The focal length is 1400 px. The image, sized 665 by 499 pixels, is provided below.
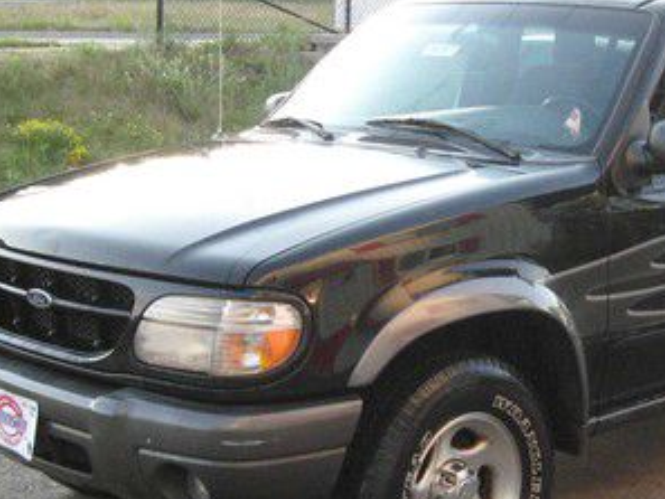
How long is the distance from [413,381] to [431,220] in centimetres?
46

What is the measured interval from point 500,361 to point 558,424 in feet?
1.32

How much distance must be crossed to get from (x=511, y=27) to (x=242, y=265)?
72.9 inches

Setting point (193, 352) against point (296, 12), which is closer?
point (193, 352)

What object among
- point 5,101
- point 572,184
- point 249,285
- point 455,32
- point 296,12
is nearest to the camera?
point 249,285

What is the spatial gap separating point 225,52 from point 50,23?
10805 mm

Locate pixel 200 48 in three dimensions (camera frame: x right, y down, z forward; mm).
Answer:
(-1474, -2270, 16107)

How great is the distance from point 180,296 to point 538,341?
120 centimetres

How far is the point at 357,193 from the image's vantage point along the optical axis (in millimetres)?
4127

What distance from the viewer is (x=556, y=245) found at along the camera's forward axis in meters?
4.29

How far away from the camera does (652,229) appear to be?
458 cm

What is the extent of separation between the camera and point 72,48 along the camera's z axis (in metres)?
15.8

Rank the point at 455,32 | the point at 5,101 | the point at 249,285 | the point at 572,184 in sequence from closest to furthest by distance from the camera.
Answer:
the point at 249,285
the point at 572,184
the point at 455,32
the point at 5,101

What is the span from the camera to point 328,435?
12.2ft

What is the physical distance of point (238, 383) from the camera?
12.1ft

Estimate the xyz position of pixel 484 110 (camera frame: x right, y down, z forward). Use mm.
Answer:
(529, -483, 4856)

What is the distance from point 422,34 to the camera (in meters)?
5.37

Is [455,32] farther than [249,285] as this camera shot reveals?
Yes

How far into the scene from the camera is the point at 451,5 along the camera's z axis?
543 centimetres

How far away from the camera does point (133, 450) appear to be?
3723 mm

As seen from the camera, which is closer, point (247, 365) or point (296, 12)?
point (247, 365)

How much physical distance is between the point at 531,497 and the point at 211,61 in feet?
39.9

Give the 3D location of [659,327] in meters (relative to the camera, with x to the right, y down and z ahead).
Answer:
(1.11, 0.27, 4.66)
